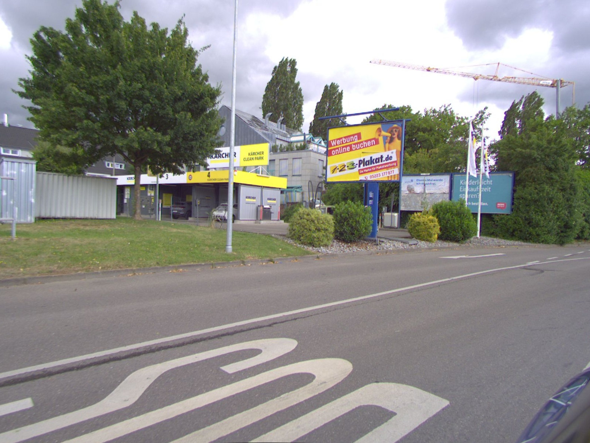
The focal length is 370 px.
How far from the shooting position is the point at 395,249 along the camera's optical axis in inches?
598

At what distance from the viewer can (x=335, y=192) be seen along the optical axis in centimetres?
3286

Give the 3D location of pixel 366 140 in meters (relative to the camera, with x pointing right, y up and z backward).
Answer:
(3.28, 3.61, -17.28)

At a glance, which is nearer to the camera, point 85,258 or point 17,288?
point 17,288

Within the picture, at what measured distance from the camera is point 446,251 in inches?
647

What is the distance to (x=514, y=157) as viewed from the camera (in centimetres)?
2577

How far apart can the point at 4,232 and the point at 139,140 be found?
4.88m

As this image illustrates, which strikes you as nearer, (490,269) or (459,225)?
(490,269)

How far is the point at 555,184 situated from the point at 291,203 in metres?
21.1

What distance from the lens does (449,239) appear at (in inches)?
800

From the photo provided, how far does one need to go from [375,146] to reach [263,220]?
11.7m

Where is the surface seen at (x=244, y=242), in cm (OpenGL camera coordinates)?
(-169, -67, -1207)

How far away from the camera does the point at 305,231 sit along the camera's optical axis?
1339 centimetres

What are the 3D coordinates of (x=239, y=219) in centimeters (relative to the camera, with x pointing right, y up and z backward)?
(-386, 13, -2526)

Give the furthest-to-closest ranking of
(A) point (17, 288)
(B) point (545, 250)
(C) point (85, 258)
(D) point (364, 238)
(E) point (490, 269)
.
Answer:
(B) point (545, 250), (D) point (364, 238), (E) point (490, 269), (C) point (85, 258), (A) point (17, 288)

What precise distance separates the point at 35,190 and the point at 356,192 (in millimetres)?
24930

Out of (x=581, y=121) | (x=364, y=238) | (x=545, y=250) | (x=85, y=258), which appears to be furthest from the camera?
(x=581, y=121)

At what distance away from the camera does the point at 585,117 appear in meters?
33.6

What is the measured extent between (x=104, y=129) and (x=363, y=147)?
435 inches

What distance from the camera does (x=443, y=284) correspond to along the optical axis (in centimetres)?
876

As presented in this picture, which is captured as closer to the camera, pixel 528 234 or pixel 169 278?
pixel 169 278

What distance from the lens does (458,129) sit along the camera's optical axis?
29604 millimetres

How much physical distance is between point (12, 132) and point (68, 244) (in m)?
61.8
